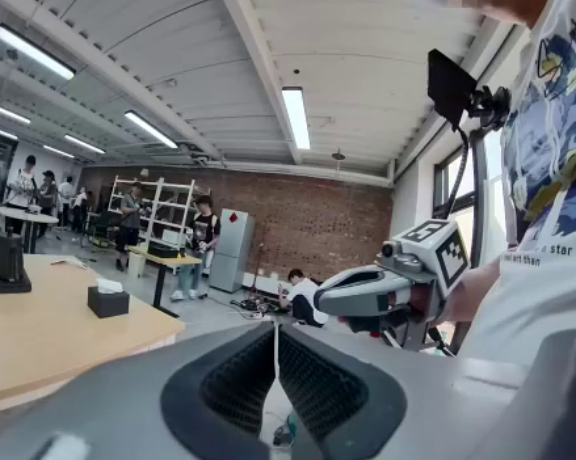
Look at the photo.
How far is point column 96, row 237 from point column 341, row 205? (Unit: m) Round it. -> 6.0 metres.
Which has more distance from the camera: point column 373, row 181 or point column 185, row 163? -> Point column 185, row 163.
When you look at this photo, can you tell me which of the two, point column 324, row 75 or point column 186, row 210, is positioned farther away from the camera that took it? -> Point column 186, row 210.
